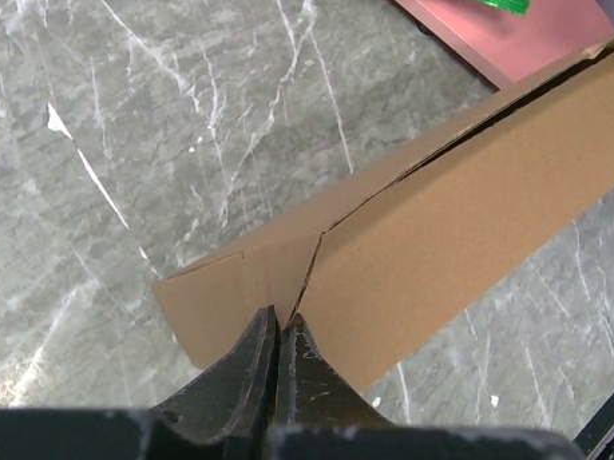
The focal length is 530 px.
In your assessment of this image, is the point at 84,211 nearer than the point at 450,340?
Yes

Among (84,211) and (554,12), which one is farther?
(554,12)

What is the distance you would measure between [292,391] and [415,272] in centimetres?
12.3

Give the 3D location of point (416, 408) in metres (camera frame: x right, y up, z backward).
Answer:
(0.082, -0.134, -0.386)

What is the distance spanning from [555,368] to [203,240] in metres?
0.318

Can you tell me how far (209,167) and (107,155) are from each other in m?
0.070

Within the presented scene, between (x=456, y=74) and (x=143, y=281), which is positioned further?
(x=456, y=74)

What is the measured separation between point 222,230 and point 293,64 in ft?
0.517

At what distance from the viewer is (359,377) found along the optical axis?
0.603 ft

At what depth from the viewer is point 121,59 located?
1.257 feet

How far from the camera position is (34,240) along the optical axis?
1.068 feet

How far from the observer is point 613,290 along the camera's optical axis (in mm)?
497

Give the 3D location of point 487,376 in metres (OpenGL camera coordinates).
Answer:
(0.146, -0.119, -0.417)

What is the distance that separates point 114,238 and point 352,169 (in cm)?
19.2

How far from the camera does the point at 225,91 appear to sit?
406mm

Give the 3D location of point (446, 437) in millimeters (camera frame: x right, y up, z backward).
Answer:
(9, -13, -33)

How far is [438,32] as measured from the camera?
48.4cm

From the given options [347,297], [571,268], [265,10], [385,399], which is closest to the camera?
[347,297]

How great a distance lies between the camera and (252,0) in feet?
1.446

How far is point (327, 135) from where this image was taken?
42.8cm

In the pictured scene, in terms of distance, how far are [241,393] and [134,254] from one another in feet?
0.921

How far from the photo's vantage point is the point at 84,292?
32.7 cm

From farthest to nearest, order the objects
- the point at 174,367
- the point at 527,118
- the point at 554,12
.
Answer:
the point at 554,12 > the point at 174,367 > the point at 527,118
